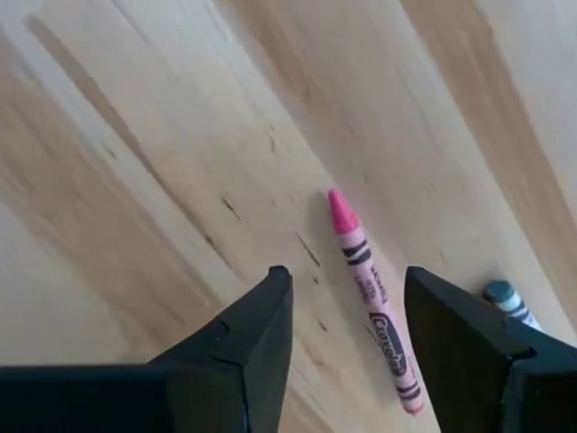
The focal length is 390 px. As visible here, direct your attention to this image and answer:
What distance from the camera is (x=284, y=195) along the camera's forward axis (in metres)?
0.126

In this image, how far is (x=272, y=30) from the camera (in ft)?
0.362

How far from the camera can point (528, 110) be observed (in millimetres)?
114

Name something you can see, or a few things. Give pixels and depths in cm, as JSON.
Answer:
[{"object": "pink crayon", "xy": [374, 304], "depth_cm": 13.6}]

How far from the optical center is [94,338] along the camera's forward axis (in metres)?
0.147

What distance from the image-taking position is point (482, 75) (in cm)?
11.1

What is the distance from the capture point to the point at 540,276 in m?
0.133

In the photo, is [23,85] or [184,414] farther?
[23,85]

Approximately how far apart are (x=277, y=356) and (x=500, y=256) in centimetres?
9.3

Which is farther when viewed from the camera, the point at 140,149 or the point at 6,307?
the point at 6,307

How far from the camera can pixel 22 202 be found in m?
0.130

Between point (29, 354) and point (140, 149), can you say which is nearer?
point (140, 149)

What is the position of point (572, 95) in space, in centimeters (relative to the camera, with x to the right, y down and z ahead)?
(8.7, -3.7, 11.2)

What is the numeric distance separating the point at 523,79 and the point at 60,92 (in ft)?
0.450

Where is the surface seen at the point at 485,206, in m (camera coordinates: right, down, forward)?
(0.065, -0.003, 0.125)

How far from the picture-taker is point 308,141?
120mm

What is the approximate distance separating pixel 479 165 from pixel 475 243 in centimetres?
2.7

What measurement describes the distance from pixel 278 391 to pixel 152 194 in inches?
2.95
